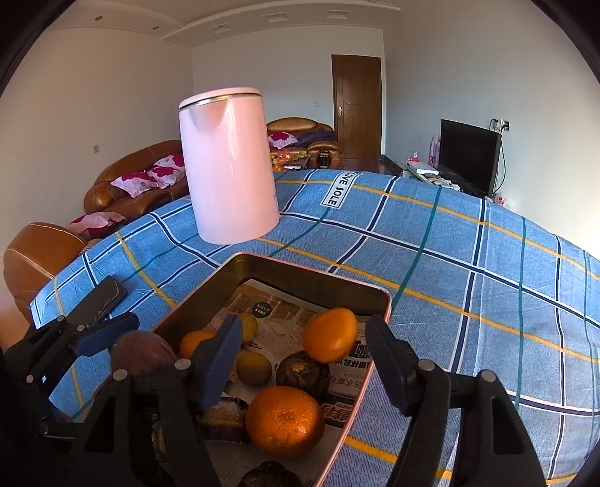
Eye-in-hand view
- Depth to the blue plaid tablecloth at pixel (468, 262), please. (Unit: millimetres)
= 238
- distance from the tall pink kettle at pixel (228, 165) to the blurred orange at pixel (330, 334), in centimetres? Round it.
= 23
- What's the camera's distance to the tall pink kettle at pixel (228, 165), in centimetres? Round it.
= 26
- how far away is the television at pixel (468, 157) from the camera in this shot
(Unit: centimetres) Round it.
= 122
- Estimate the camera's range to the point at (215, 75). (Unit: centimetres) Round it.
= 297
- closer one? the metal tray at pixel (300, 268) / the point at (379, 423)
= point at (379, 423)
